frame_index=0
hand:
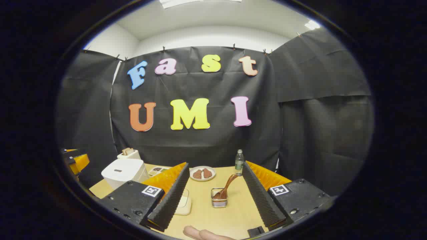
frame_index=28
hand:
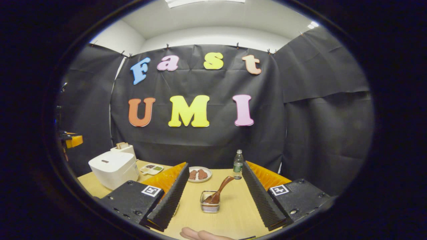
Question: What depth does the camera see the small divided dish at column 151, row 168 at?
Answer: I'd estimate 25.0 inches.

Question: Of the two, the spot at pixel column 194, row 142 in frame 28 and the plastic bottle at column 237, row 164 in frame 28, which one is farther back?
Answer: The spot at pixel column 194, row 142 in frame 28 is further away.

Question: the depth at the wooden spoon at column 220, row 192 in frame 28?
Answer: 14.0 inches.

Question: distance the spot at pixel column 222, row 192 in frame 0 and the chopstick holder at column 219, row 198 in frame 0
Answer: Roughly 1.9 inches in a straight line.

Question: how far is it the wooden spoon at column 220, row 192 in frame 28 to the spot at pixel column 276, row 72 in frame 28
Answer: About 50.9 inches apart.

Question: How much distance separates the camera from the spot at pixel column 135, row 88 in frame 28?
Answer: Depth: 31.7 inches.

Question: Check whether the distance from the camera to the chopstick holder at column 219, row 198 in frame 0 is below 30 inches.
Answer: yes

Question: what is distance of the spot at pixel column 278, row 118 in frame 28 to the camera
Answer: Estimated at 35.8 inches.

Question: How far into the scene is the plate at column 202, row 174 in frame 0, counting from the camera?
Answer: Depth: 28.3 inches.

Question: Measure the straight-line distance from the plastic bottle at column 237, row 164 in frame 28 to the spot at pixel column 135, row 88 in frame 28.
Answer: About 46.5 inches.

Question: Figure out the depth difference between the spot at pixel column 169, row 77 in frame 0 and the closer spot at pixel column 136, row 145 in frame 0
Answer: About 5.1 inches further away.

